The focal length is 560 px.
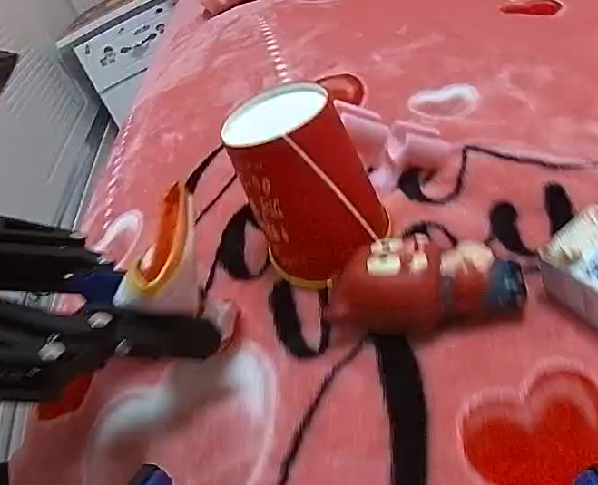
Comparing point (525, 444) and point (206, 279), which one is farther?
point (206, 279)

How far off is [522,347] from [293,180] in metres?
0.116

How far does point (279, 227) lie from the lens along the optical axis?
25.2 cm

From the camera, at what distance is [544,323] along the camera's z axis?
208 millimetres

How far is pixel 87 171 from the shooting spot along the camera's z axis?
162.1 cm

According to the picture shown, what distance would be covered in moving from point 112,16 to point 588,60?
1528mm

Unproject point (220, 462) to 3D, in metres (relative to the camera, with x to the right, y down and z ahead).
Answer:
(-0.032, 0.086, 0.209)

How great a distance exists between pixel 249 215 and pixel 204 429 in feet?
0.475

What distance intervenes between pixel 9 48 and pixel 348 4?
1.165 metres

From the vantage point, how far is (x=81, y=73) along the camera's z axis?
1.761 m

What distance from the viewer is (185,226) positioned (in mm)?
205

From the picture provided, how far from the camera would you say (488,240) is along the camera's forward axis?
25.4 cm

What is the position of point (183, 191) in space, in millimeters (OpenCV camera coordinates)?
(-44, -20, 214)

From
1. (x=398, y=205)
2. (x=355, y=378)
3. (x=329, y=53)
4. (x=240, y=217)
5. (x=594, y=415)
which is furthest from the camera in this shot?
(x=329, y=53)

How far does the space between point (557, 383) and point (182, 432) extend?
0.506 feet

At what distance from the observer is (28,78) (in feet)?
4.634

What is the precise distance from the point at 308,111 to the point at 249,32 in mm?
441

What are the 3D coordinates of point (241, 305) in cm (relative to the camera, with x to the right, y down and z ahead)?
(-2.9, 3.1, 27.8)

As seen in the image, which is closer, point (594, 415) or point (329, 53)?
point (594, 415)

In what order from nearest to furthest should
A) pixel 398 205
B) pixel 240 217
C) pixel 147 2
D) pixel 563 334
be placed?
pixel 563 334
pixel 398 205
pixel 240 217
pixel 147 2

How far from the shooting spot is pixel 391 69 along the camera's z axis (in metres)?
0.426

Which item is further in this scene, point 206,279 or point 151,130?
point 151,130

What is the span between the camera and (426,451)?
0.185m
